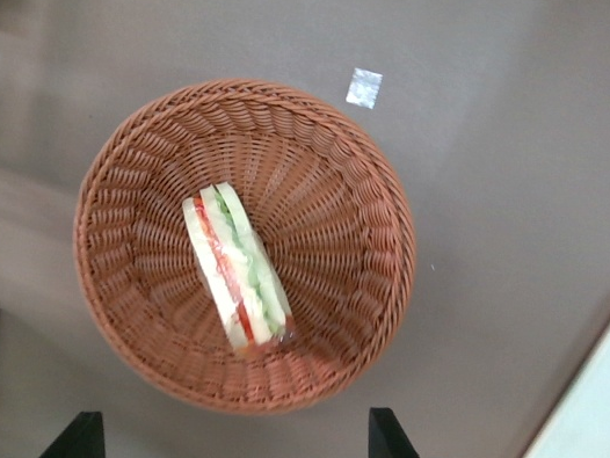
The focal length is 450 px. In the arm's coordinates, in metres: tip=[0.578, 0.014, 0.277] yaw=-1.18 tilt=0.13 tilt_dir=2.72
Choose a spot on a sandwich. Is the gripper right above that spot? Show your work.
Sandwich: at (237, 270)
Where the gripper would land: (278, 235)
Gap right in the image ≈ -0.027 m
Gap up in the image ≈ -0.011 m
Image right, in the arm's axes = (cos(yaw), sin(yaw)) = (cos(-1.18), sin(-1.18)) = (0.381, -0.925)
Image up, in the arm's axes = (-sin(yaw), cos(yaw)) = (0.925, 0.381)
Move = gap right × image right + gap up × image up = -0.027 × (0.381, -0.925) + (-0.011) × (0.925, 0.381) = (-0.020, 0.021) m
Goal = tip + move = (0.578, 0.014) + (-0.020, 0.021) = (0.558, 0.035) m
Length of the move = √((-0.020)² + 0.021²) = 0.029 m
Lined up (within 0.02 m)? 0.029 ≥ 0.02, so no
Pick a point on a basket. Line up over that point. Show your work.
Basket: at (356, 198)
Where the gripper would land: (278, 235)
Gap right in the image ≈ 0.070 m
Gap up in the image ≈ 0.034 m
Image right, in the arm's axes = (cos(yaw), sin(yaw)) = (cos(-1.18), sin(-1.18)) = (0.381, -0.925)
Image up, in the arm's axes = (-sin(yaw), cos(yaw)) = (0.925, 0.381)
Move = gap right × image right + gap up × image up = 0.070 × (0.381, -0.925) + 0.034 × (0.925, 0.381) = (0.058, -0.052) m
Goal = tip + move = (0.578, 0.014) + (0.058, -0.052) = (0.636, -0.038) m
Length of the move = √(0.058² + (-0.052)²) = 0.078 m
Lined up before the move (within 0.02 m)? 0.078 ≥ 0.02, so no
